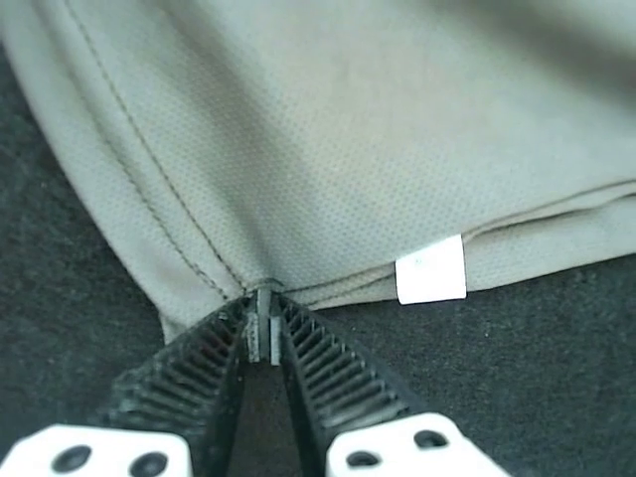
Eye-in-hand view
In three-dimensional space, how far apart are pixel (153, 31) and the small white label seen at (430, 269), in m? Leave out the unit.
0.116
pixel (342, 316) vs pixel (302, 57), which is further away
pixel (342, 316)
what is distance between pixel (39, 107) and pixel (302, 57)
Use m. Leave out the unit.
0.081
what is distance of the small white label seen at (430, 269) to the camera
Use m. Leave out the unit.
0.154
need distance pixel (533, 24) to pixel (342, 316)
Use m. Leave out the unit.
0.121
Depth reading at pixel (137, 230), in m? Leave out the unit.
0.142
